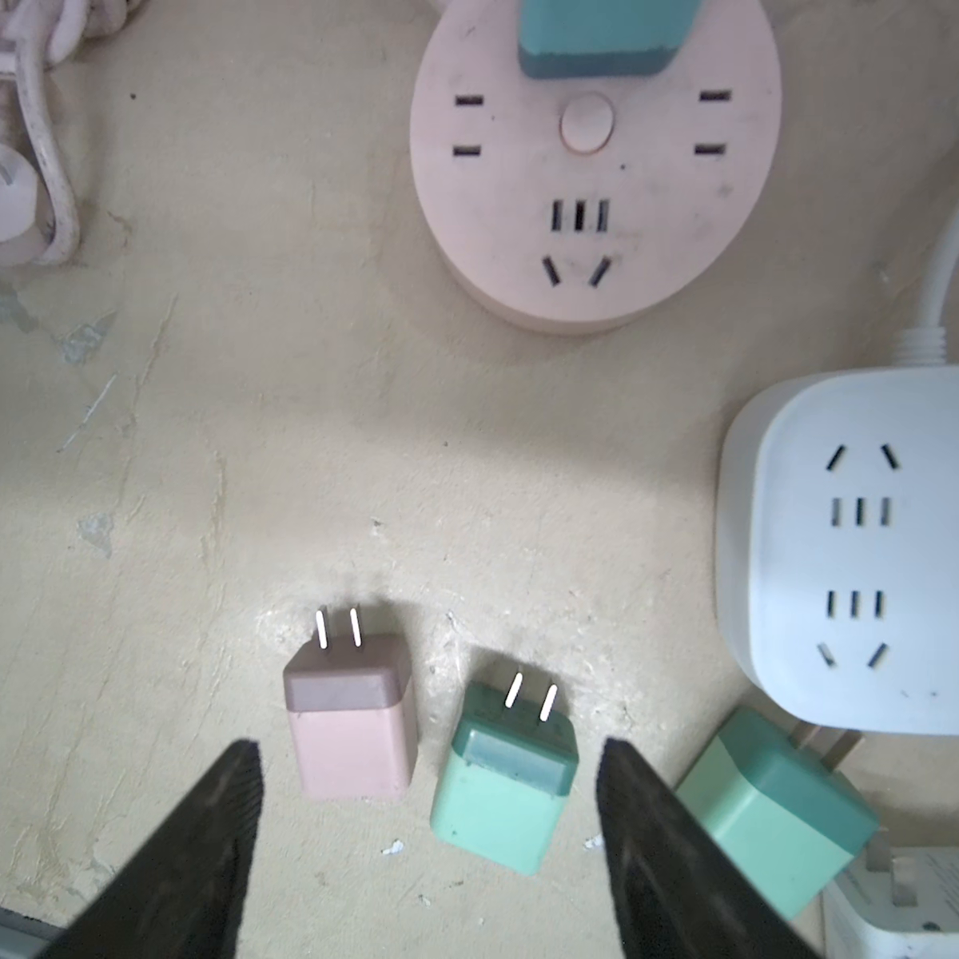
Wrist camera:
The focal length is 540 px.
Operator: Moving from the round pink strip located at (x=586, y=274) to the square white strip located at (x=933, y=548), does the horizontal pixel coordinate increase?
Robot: yes
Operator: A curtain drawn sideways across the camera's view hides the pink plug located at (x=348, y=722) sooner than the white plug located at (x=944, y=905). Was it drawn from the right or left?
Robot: left
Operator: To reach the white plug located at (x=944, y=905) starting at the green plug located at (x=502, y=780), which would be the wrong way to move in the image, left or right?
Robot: left
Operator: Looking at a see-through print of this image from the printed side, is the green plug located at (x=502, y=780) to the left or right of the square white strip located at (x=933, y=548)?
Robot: left
